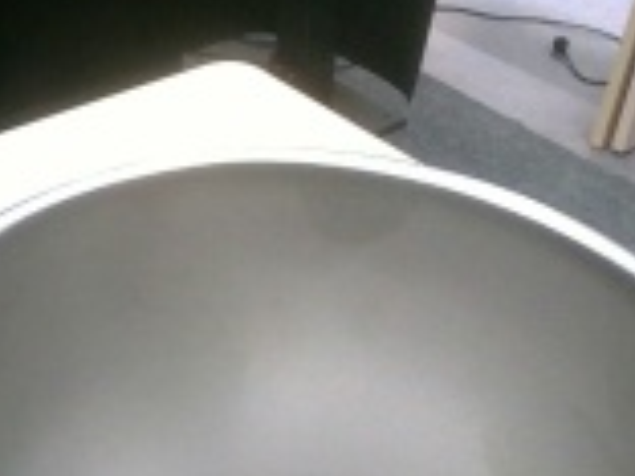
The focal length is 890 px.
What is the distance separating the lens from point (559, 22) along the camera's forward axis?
7.629 feet

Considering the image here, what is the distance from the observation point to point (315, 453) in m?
0.114

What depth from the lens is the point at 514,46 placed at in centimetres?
219.6

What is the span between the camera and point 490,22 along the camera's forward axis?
2.301 meters
